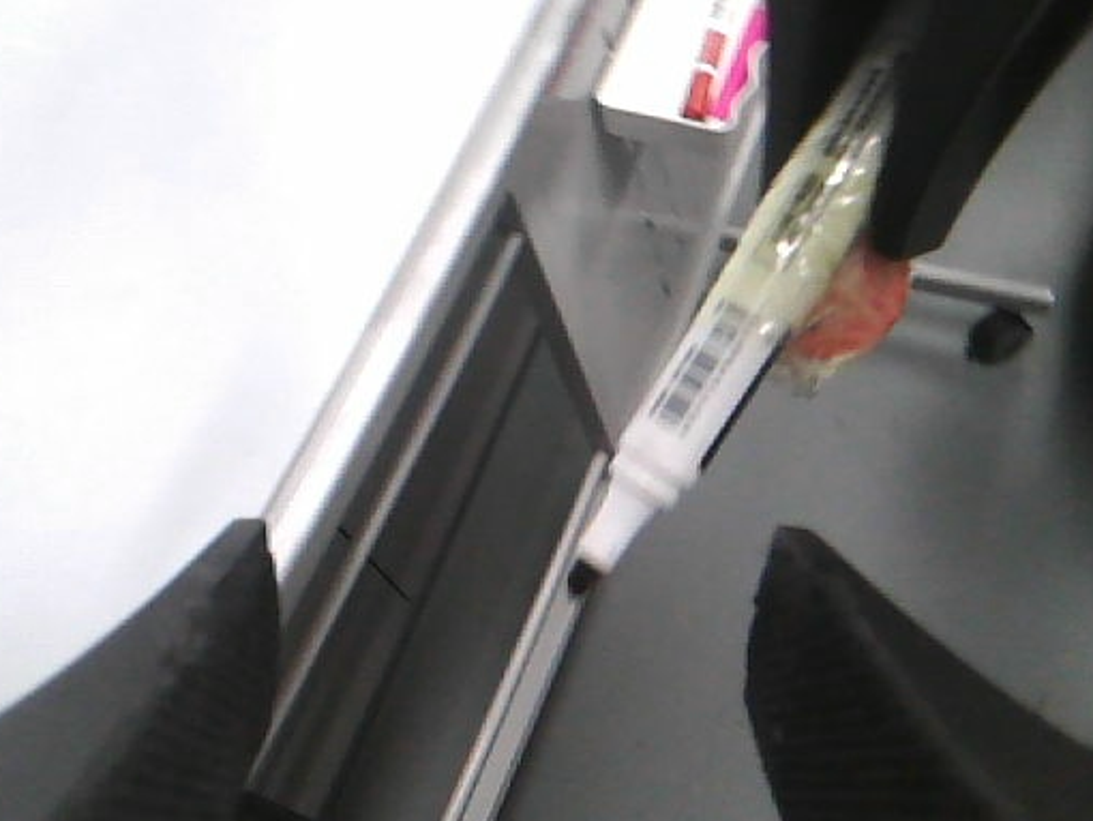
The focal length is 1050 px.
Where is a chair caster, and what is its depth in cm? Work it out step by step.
Pixel: (993, 335)
Edges: (968, 359), (1022, 318)
Size in the image = √((1022 − 968)² + (359 − 318)²) = 68 px
True size ≈ 7.4 cm
Depth = focal length × true size ÷ size in the image = 1050 × 7.4 ÷ 68 = 114.3 cm
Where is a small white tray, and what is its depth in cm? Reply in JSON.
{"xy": [678, 41], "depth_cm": 65.2}
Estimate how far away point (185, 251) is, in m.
0.353
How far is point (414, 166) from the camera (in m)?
0.416
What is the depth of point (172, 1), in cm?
35.5
